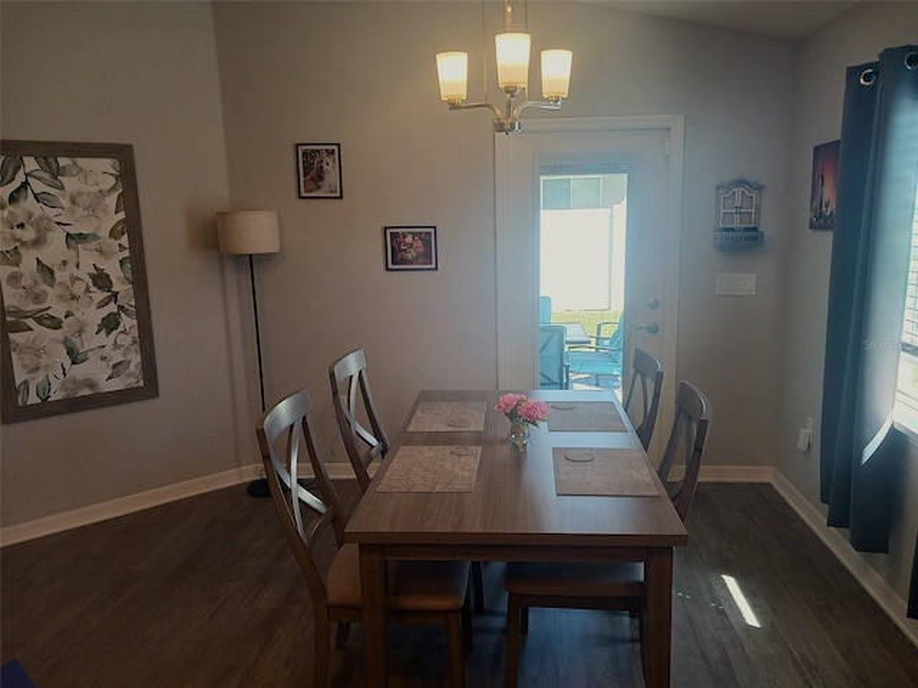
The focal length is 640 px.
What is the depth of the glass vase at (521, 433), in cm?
222.3
